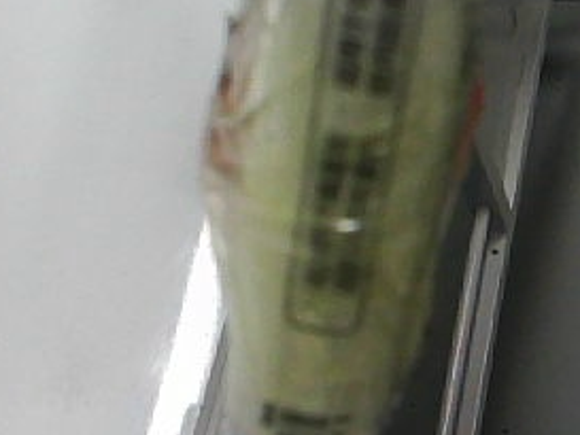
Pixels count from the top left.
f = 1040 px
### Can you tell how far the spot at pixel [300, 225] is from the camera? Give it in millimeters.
The depth is 82mm.

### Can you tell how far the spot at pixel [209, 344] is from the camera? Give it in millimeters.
The depth is 255mm.

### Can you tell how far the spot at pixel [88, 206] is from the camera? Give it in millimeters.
The depth is 257mm.

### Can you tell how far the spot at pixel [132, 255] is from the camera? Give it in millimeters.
The depth is 256mm.

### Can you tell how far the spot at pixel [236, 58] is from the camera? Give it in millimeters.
The depth is 82mm.

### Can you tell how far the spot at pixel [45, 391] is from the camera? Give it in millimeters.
The depth is 239mm.

